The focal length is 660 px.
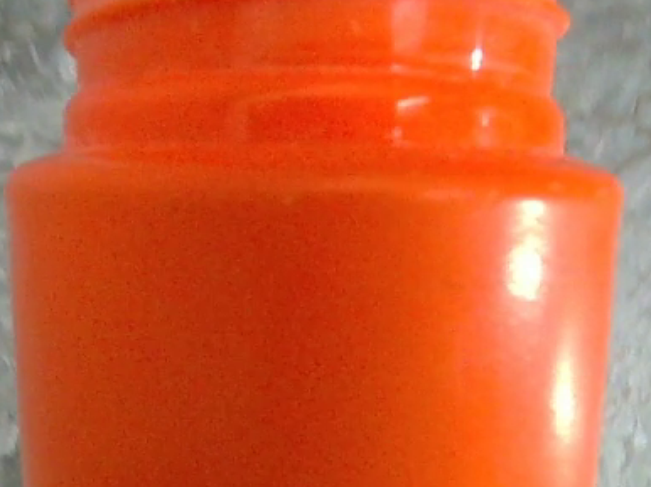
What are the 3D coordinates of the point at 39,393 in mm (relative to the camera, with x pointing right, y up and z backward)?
(-25, -13, -56)

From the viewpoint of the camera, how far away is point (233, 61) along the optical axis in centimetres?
5.5

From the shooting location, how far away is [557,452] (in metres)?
0.057

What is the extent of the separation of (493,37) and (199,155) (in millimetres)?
28

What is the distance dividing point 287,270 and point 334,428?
13 mm

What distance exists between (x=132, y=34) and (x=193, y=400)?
32mm

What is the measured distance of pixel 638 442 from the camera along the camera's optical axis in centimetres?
22.5

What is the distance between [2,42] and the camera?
0.285m

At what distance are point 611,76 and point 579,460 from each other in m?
0.254

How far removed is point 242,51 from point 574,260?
0.032 m

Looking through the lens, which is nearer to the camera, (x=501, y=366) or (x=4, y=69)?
(x=501, y=366)

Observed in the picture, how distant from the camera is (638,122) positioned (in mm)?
271

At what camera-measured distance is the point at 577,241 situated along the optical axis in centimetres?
5.5

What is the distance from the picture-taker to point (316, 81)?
0.054 meters

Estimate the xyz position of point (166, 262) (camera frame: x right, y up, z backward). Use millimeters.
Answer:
(-12, -1, -49)

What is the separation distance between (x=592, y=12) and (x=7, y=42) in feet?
0.830

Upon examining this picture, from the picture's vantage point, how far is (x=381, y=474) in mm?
50

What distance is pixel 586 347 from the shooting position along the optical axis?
0.058 m

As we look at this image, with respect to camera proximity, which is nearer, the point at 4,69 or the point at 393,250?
the point at 393,250

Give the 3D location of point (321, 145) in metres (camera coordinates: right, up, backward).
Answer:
(0.000, 0.008, -0.053)
